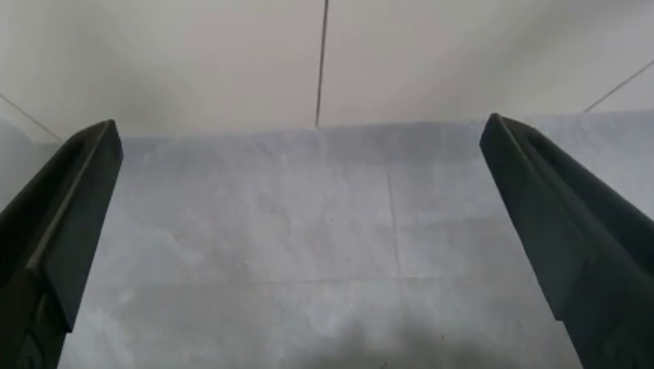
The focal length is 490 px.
### Distance between the floor seen at 284,273 and the surface at 477,167 please
Measure in m.
0.369 m

### What depth does the camera see the floor seen at 284,273 at? Measure in m.
0.792 m

### Which one is closer to the lens, the surface at 158,50 or the surface at 205,232, in this image?
the surface at 158,50

### How far back from the lens is the surface at 328,348? Measure in m.
0.779 m

### Distance of the surface at 203,348 from camera < 2 m? Reply YES or NO.
YES

### Need depth of the surface at 414,306 from the camera. Measure in m.
0.806 m

### Range to the surface at 477,167? Measure in m.
0.849 m

